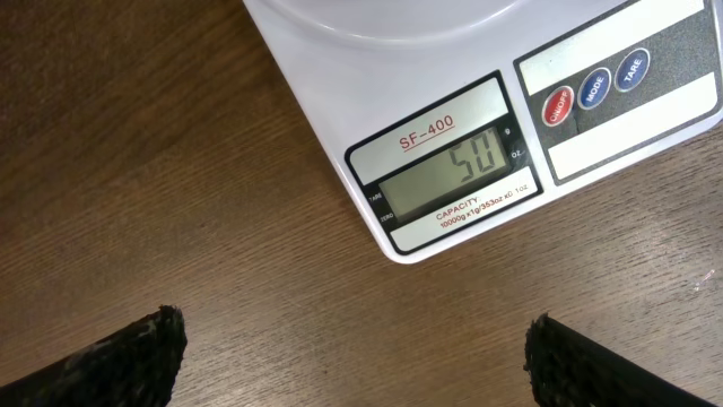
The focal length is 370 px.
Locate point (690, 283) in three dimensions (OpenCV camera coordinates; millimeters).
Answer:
(163, 39, 180)

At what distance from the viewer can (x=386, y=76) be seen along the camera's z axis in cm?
14.0

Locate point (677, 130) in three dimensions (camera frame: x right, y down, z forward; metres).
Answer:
(0.127, -0.030, 0.146)

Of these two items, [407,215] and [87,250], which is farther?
[87,250]

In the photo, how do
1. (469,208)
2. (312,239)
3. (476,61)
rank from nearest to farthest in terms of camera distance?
(476,61) < (469,208) < (312,239)

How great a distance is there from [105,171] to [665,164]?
0.267 m

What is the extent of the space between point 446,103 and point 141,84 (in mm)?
139

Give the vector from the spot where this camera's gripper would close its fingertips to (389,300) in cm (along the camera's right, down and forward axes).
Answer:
(1.5, 1.6, 9.6)

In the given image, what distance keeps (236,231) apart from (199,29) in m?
0.094

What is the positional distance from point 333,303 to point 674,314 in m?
0.175

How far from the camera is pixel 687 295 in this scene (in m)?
0.182

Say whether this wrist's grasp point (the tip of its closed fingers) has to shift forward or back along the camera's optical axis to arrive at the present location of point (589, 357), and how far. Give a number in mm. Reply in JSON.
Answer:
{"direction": "back", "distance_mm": 21}

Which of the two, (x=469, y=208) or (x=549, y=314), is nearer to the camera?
(x=469, y=208)

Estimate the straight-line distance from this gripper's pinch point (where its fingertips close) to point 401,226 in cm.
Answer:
7.3

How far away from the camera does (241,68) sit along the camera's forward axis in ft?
0.540

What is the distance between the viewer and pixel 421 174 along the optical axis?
15.3cm

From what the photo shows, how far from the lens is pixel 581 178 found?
0.154m

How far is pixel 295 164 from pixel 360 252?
0.054 metres

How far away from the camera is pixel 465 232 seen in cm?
16.3

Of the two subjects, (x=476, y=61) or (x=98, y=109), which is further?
(x=98, y=109)

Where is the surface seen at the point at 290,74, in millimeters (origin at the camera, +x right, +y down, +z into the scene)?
(-28, -50, 142)

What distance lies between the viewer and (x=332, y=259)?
0.187m

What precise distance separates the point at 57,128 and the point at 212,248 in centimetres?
9.4

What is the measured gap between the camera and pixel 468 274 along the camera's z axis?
0.608 feet

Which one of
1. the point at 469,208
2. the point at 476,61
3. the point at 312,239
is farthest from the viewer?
the point at 312,239

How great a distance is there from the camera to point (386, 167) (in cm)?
15.2

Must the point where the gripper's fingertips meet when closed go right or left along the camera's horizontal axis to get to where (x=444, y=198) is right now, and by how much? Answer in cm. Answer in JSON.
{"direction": "right", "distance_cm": 3.6}
